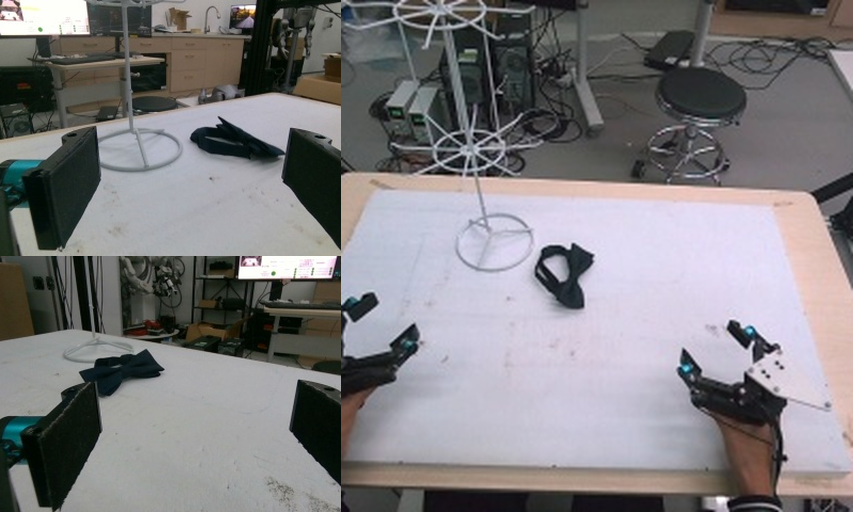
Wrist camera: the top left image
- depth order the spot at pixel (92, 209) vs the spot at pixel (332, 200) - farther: The spot at pixel (92, 209)
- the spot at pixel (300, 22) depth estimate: 9 ft
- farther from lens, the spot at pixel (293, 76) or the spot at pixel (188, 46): The spot at pixel (293, 76)
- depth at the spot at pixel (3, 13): 4 ft
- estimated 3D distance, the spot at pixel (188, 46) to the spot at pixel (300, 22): 5 ft
